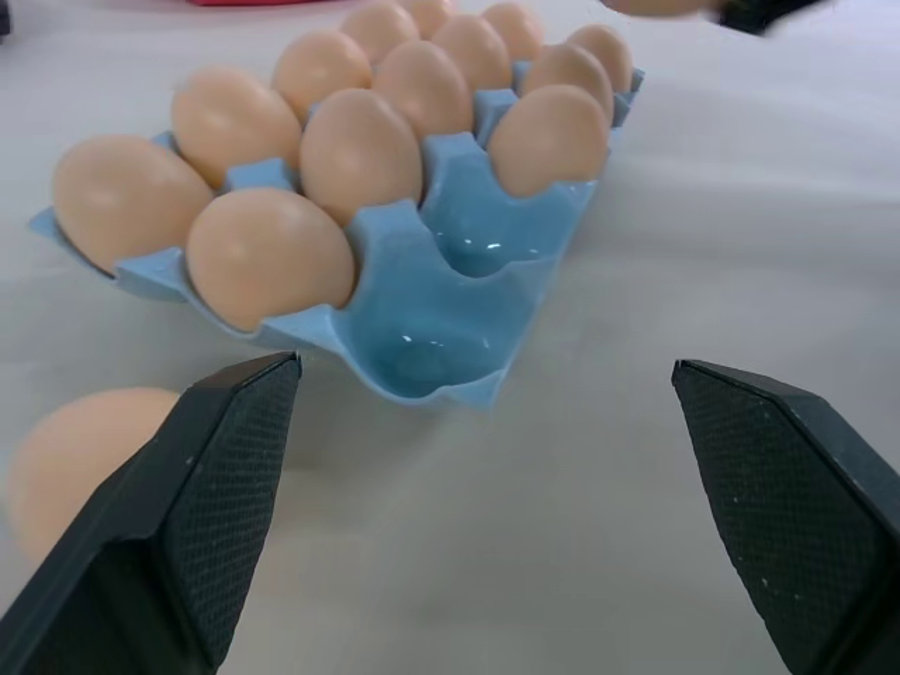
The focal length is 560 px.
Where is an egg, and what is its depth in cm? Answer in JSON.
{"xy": [232, 120], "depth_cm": 17.0}
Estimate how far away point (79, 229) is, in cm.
14.3
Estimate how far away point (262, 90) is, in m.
0.18
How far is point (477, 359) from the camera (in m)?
0.15
